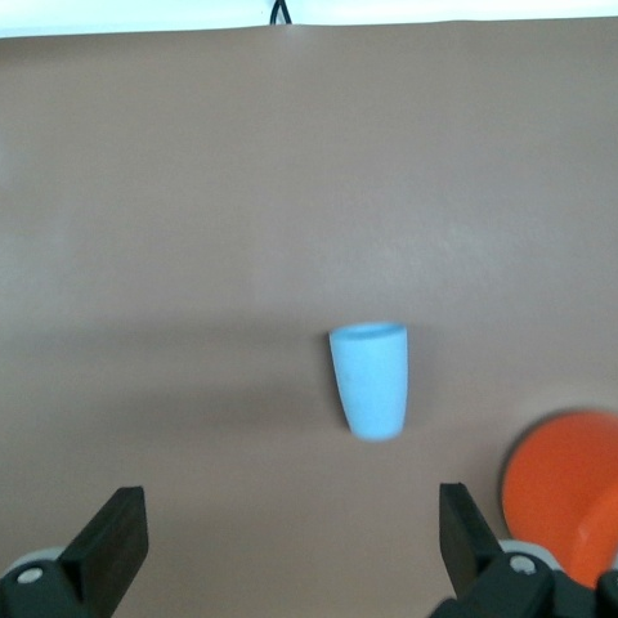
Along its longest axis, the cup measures 12.1 centimeters.
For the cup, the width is 7.0 centimeters.
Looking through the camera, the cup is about 47.7 centimeters away.
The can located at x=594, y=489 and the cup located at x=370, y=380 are 20.6 centimeters apart.
